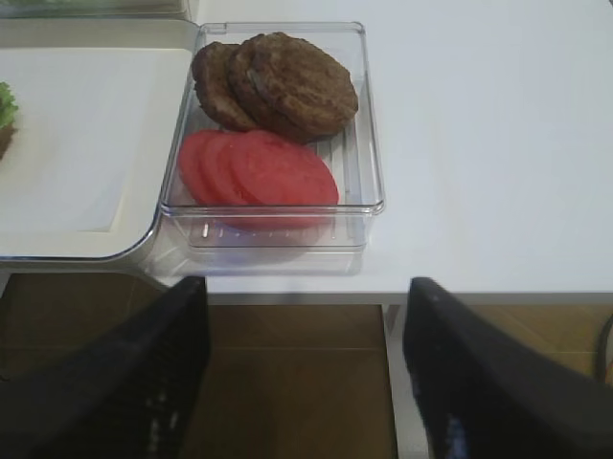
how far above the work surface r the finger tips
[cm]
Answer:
~16 cm
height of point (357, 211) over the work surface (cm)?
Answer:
~5 cm
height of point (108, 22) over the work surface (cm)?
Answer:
~2 cm
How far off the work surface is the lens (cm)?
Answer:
~27 cm
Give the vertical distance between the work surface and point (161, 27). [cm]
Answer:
~2 cm
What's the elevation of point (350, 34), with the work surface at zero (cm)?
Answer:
~4 cm
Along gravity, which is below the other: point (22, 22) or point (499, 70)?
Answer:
point (499, 70)
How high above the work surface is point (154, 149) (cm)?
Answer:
~0 cm
